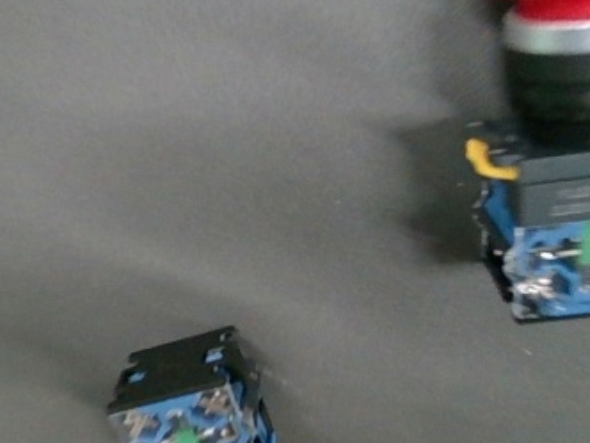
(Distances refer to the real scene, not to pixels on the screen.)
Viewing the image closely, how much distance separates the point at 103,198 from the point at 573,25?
112 millimetres

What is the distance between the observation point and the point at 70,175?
0.172m

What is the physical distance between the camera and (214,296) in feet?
0.611

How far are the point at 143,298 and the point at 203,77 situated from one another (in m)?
0.063

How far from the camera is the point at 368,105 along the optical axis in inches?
6.62

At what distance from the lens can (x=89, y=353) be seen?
0.631ft

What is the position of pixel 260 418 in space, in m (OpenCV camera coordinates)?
(-0.009, 0.052, 0.181)

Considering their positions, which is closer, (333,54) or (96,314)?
(333,54)

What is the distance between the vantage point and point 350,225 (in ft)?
0.590

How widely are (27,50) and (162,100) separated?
3.5 cm

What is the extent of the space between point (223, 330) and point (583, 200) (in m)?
0.094

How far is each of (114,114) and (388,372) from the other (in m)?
0.103

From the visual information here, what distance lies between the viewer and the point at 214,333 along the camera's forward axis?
188 millimetres

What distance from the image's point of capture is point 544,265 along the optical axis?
15.1 cm

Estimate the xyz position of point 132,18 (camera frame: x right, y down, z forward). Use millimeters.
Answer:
(-38, -47, 159)

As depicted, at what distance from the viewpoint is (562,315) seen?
0.156 meters

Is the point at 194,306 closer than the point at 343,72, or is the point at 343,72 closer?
the point at 343,72

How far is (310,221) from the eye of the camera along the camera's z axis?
0.179 m

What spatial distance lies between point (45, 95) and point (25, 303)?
0.060 meters

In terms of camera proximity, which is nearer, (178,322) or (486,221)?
(486,221)

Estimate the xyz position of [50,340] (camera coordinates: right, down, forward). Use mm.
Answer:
(-70, 34, 191)
